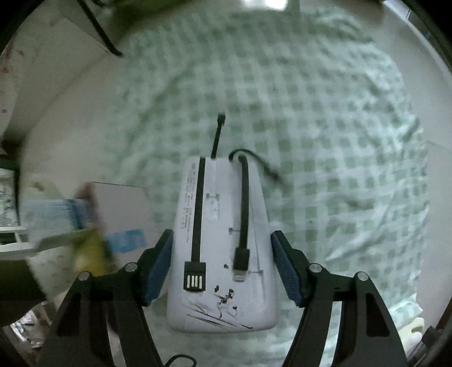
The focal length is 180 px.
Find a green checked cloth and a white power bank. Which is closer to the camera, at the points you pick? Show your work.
Green checked cloth: pixel (325, 135), depth ≈ 17.4 cm
White power bank: pixel (222, 248), depth ≈ 10.0 cm
Comparison: 10.0 < 17.4
Answer: white power bank
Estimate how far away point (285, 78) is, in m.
0.19
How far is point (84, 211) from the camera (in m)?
0.15
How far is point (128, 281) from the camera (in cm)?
6.3
